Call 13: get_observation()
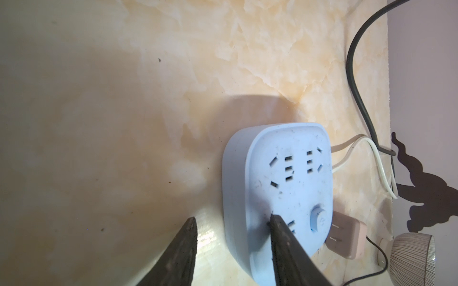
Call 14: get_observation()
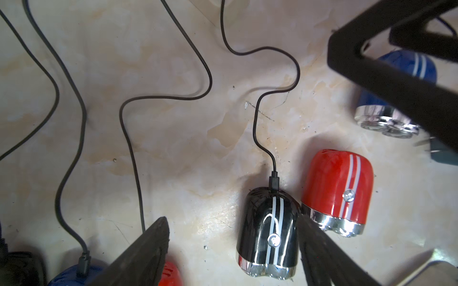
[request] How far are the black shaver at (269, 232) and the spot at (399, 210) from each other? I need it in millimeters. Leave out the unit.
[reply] 156
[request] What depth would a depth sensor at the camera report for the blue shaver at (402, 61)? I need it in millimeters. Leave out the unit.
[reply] 141
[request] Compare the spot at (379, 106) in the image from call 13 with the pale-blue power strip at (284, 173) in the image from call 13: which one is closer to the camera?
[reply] pale-blue power strip at (284, 173) in the image from call 13
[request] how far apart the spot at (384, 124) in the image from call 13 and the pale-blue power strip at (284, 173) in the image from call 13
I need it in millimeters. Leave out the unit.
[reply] 348
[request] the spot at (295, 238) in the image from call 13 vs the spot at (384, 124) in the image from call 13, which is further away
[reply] spot at (384, 124) in the image from call 13
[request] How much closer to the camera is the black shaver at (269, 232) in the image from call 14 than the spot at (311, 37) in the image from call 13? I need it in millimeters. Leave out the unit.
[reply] 40
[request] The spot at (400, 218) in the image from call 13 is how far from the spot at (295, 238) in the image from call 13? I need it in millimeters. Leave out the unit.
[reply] 531
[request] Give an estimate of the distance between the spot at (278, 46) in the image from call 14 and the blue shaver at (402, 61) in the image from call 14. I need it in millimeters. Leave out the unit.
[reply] 109
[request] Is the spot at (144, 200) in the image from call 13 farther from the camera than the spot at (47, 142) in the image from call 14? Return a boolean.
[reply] False
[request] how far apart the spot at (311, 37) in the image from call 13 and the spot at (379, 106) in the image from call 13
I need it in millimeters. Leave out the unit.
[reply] 239
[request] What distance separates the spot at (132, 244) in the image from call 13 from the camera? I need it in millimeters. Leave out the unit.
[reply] 85
